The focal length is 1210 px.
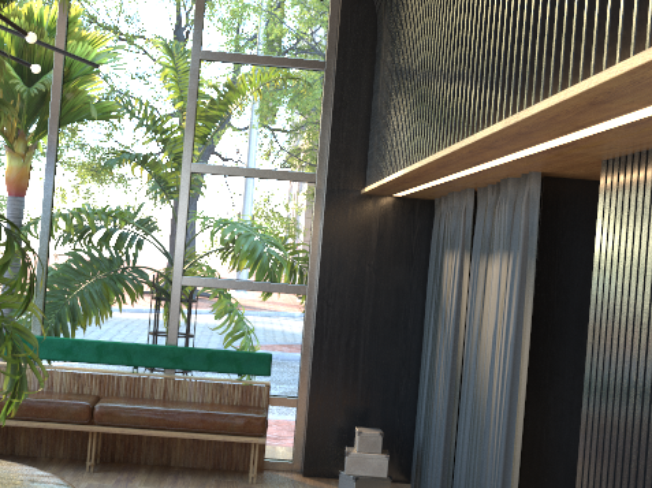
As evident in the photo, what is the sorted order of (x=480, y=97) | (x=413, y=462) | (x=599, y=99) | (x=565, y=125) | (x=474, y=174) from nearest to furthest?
1. (x=599, y=99)
2. (x=565, y=125)
3. (x=480, y=97)
4. (x=474, y=174)
5. (x=413, y=462)

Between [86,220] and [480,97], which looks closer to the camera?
[480,97]

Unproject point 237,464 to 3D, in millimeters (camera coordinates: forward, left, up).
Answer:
(8595, 629, -1558)

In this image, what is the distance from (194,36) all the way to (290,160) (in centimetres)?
112

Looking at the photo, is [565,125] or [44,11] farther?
[44,11]

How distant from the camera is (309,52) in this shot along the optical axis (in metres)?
8.80

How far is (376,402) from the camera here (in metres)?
8.60

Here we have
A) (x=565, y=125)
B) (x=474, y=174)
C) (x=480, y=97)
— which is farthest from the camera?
(x=474, y=174)

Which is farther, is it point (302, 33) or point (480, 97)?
point (302, 33)

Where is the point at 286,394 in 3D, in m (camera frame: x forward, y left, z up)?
(8.80, 0.29, -1.09)

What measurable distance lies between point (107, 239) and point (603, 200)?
4.97 metres

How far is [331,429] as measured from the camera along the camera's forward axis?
28.1ft

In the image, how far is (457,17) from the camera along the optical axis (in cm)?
506

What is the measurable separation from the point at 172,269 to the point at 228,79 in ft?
4.69

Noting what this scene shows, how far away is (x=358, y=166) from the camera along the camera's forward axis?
8596 mm

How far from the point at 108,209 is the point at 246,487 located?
2.23m

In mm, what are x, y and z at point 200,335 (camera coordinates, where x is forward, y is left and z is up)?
(8756, 909, -661)

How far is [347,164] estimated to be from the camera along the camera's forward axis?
859 cm

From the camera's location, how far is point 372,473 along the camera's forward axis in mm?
7932

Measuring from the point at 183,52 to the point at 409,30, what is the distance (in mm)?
2560

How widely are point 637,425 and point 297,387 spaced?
16.6 ft

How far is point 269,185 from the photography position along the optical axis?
8785mm

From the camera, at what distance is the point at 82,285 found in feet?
28.6
